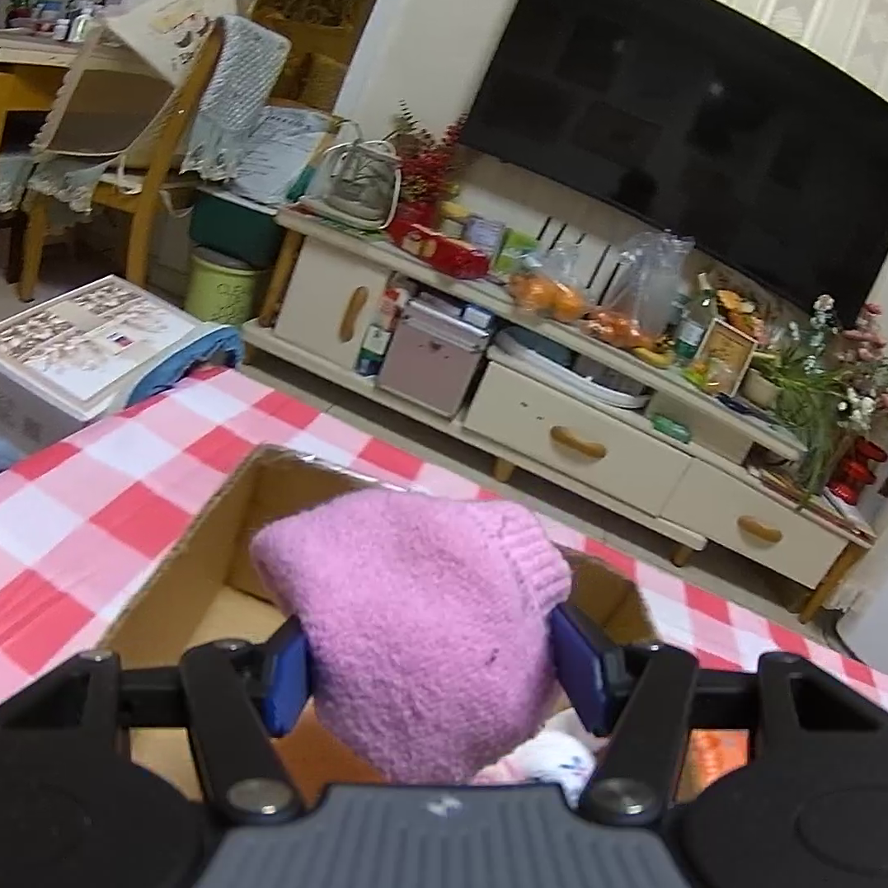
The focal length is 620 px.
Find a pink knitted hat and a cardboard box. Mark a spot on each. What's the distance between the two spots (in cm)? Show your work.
Pink knitted hat: at (420, 602), depth ~ 12.7 cm
Cardboard box: at (44, 372), depth ~ 44.0 cm
Difference in the image plane ~ 35.2 cm
Depth difference = 44.0 - 12.7 = 31.3 cm
Total distance = sqrt(difference in the image plane**2 + depth difference**2) = sqrt(35.2**2 + 31.3**2) = 47.1 cm
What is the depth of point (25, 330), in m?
0.464
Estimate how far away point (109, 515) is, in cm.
33.8
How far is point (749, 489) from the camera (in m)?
1.351
